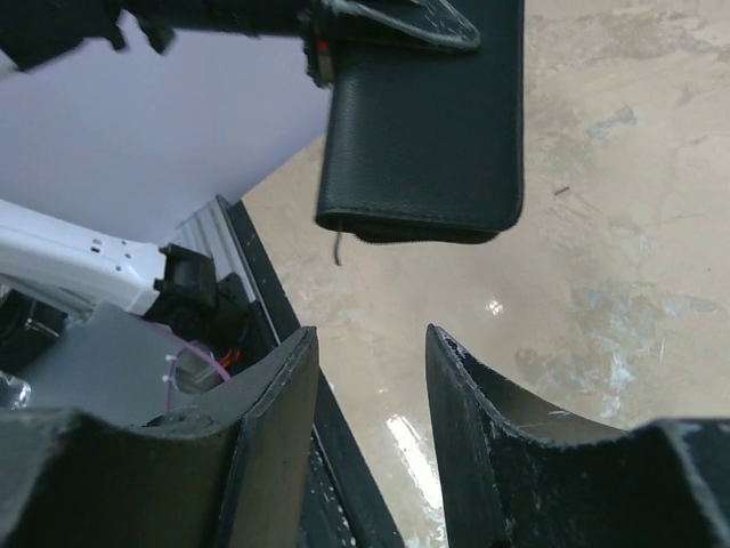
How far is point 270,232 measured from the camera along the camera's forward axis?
0.68 m

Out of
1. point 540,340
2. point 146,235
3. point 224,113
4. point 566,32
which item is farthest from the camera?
point 146,235

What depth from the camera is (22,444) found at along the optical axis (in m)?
0.03

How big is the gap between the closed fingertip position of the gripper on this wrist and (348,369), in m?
0.36

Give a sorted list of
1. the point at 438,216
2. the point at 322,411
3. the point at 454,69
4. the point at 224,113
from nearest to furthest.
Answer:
the point at 438,216 → the point at 454,69 → the point at 322,411 → the point at 224,113

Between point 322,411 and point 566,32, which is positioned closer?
point 322,411

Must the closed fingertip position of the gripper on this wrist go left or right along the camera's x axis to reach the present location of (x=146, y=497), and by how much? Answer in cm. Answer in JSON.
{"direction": "left", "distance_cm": 2.2}

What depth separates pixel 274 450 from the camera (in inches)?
3.30

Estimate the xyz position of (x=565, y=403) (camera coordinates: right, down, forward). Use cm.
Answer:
(16.7, 10.7, 39.0)

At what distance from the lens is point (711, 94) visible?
478 mm

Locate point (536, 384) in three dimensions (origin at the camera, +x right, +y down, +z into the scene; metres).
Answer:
(0.149, 0.094, 0.409)

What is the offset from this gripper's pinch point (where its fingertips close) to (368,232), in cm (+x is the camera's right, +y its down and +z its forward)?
(-0.1, -4.3, 8.3)

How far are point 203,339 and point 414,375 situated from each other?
257 millimetres

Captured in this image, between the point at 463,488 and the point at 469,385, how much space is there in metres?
0.02

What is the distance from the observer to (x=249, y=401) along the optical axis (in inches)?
3.27

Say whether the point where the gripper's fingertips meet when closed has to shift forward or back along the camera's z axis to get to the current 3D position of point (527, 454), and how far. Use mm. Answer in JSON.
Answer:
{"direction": "back", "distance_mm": 100}

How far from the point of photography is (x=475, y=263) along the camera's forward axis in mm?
501

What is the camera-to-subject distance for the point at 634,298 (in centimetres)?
40.8

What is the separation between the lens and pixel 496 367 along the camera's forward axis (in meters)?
0.43

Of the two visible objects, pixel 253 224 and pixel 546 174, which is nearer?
pixel 546 174

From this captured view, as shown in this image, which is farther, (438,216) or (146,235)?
(146,235)

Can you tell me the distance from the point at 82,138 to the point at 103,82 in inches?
3.44

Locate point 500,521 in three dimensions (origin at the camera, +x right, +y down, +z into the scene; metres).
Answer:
(0.019, 0.035, 0.066)

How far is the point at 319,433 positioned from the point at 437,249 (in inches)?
9.69

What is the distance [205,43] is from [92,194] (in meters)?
0.29

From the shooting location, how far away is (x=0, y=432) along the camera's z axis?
0.03 metres

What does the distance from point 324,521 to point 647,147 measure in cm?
50.9
